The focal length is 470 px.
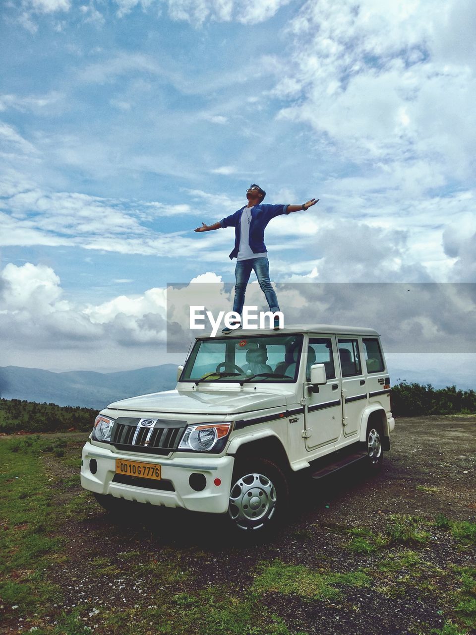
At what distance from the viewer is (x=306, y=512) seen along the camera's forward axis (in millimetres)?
5426

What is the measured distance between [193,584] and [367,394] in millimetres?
4252

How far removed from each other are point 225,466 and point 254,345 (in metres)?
2.12

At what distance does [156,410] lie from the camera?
181 inches

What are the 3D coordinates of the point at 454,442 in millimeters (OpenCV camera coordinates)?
(4647, 2671, 10023)

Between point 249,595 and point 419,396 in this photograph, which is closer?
point 249,595

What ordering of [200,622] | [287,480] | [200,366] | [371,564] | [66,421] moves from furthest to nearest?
[66,421] > [200,366] > [287,480] > [371,564] > [200,622]

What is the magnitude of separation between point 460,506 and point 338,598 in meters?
2.99

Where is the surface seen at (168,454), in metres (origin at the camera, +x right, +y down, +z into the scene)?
(-0.63, 1.25, 4.25)

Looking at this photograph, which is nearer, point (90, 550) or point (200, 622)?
point (200, 622)

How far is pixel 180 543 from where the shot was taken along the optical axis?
4430 mm

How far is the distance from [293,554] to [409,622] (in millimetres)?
1201

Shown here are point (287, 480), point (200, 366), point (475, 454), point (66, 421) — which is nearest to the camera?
point (287, 480)

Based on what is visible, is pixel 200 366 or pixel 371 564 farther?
pixel 200 366

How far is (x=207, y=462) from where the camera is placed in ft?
13.3

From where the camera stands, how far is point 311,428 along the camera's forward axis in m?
5.43

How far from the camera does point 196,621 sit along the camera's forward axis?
3.20m

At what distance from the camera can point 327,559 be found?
13.6 feet

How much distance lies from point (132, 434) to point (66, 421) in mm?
10047

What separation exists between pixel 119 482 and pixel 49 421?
32.9 feet

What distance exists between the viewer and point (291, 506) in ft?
18.6

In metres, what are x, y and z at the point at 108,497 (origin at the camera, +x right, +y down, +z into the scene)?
(-1.36, 1.90, 4.92)

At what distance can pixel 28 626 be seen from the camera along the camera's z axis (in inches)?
126
